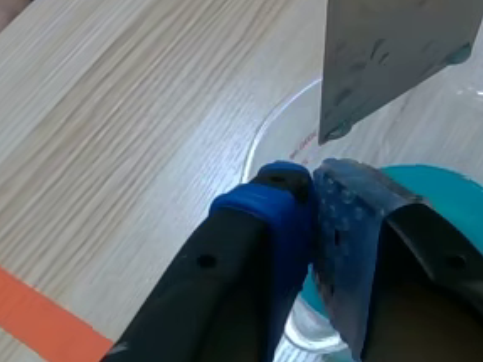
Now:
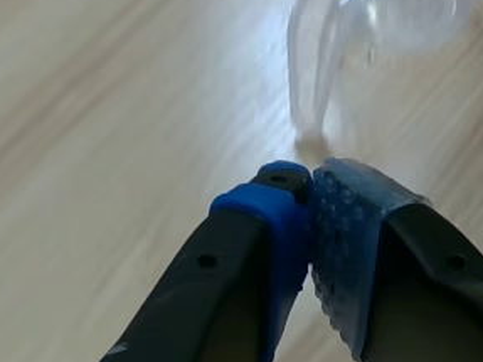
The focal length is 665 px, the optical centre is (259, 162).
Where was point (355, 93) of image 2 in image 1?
out of view
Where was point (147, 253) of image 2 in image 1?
out of view
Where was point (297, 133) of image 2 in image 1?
out of view
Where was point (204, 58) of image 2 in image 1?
out of view
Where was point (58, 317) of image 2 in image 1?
out of view
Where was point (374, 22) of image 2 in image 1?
out of view
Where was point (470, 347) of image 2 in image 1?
on the gripper
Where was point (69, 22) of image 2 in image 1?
out of view
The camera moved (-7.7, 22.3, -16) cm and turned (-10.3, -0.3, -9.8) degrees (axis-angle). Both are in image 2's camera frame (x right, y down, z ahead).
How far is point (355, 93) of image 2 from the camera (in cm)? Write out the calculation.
Match in image 1: out of view, so can't triangulate
Depth by eye: about 34.5 cm
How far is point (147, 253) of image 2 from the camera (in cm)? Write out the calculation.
Match in image 1: out of view, so can't triangulate
Depth by eye: about 31.8 cm
